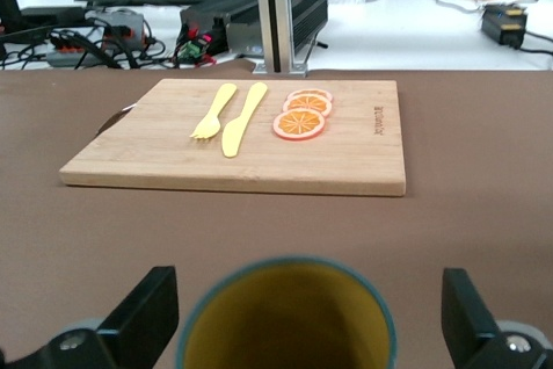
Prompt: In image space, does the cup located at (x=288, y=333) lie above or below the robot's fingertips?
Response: below

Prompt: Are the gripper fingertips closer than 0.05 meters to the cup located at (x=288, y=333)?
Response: no

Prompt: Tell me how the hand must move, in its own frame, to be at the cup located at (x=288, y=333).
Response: 0.013 meters left, then 0.042 meters down, then 0.045 meters forward

